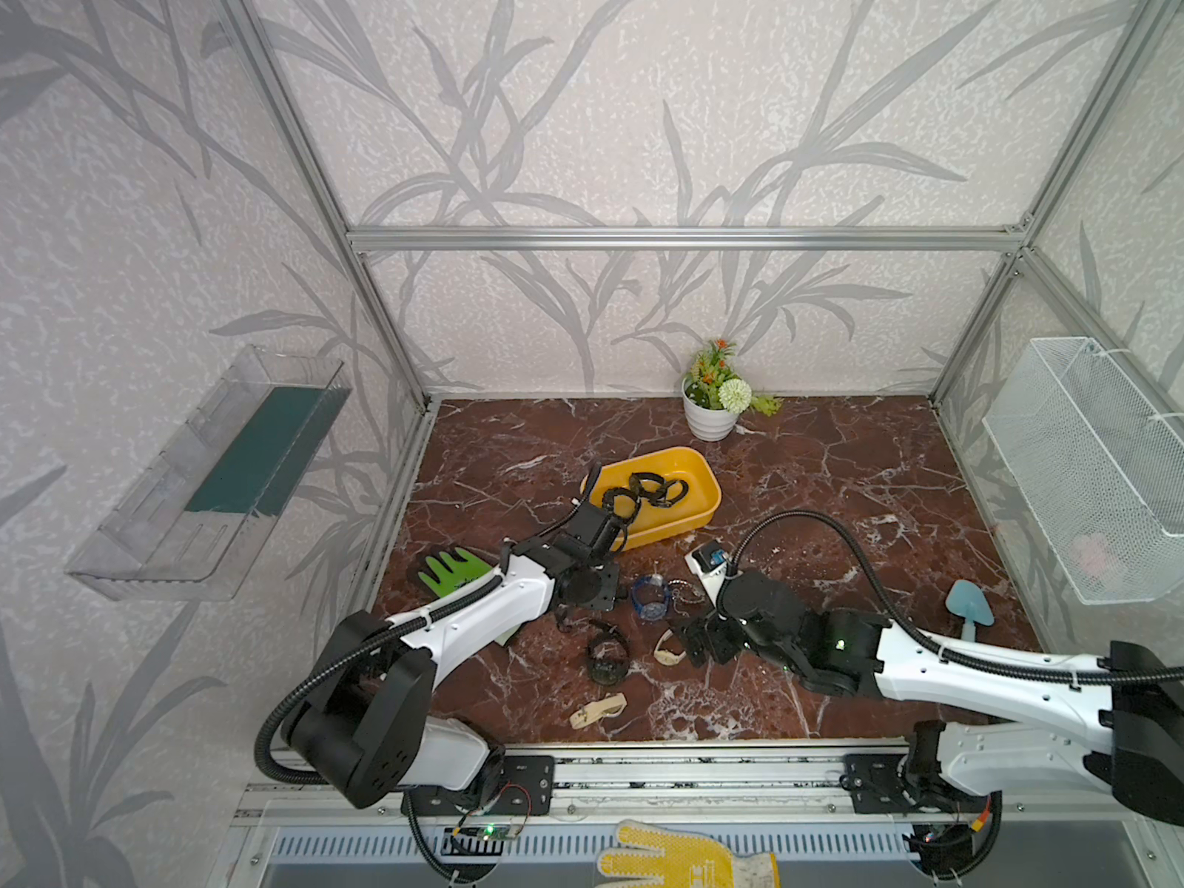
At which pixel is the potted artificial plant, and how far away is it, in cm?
(713, 396), 104.0 cm
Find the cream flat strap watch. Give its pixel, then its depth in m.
(609, 707), 0.807 m
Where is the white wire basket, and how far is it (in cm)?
(1145, 530), 61.3 cm
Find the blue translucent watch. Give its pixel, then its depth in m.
(653, 598), 0.937 m
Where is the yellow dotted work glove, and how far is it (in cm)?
(641, 856), 69.6 cm
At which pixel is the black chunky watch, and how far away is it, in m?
(609, 664), 0.809 m
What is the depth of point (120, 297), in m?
0.582
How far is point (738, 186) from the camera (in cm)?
92.0
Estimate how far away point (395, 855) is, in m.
0.705
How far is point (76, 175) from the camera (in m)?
0.536
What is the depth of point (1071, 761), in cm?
49.2
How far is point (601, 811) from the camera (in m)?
0.741
